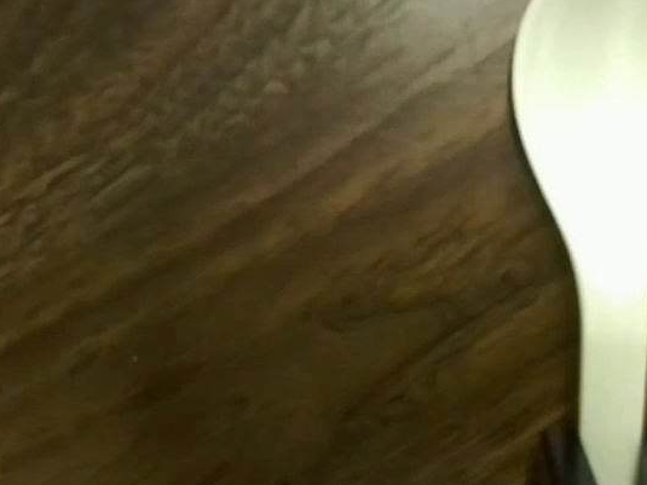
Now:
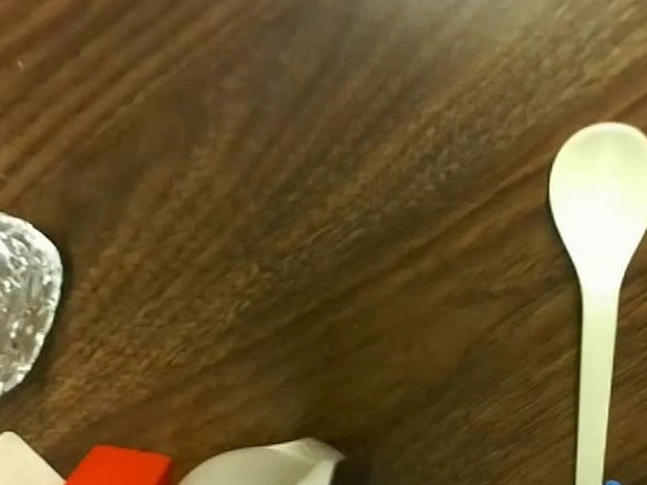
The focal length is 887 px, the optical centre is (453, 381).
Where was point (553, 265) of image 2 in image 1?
[513, 251]
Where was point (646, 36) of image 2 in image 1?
out of view
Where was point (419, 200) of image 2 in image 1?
[253, 111]
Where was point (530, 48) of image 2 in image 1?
out of view
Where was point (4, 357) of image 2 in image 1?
out of view
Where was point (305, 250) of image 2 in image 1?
[32, 206]
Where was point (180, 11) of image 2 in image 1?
out of view
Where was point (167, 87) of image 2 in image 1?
out of view
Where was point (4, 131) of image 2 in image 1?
out of view
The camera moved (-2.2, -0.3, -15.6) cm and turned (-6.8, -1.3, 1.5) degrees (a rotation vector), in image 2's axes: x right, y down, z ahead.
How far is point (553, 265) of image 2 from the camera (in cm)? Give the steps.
Match in image 1: (513, 251)
Lens distortion: small
Corrected for the turn = (513, 251) rotated by (6.8, 1.3, -1.5) degrees = (530, 139)
Shift in y = 139 − 265 = -126 px
Pixels from centre = 139 − 381 = -242 px
Depth = (focal length × move down − pixels from centre × move ahead) / shift = (887 × (-0.3) − (-242) × (-15.6)) / (-126) = (-266.1 − 3775.2) / (-126) = -4041.3 / (-126) = 32.1 cm
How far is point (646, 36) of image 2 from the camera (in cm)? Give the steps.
Match in image 1: out of view, so can't triangulate
Depth by eye ≈ 28.8 cm
